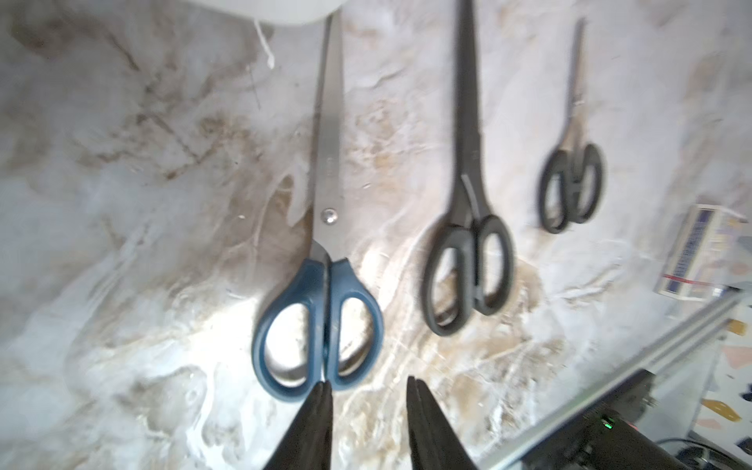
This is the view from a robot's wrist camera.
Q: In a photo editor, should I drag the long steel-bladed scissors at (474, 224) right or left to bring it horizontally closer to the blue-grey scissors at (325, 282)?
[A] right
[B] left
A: B
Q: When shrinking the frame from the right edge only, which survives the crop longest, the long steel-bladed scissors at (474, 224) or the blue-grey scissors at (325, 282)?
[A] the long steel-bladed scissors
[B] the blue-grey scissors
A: B
